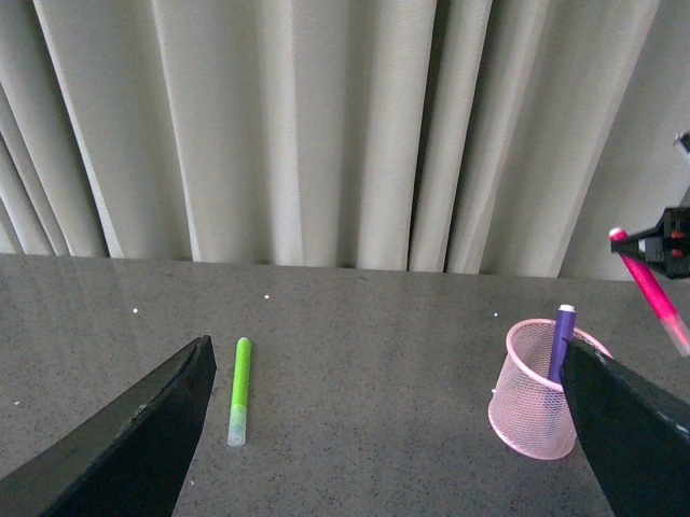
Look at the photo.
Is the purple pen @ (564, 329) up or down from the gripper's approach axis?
Down
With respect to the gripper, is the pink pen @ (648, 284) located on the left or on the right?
Right
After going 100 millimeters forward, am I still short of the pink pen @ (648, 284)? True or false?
True
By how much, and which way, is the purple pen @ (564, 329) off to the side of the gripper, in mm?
Right 192 millimeters
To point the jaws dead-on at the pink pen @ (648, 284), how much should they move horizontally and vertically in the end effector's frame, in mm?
Right 237 millimeters and down 117 millimeters
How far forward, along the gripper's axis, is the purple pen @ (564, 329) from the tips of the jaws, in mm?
Approx. 231 millimeters
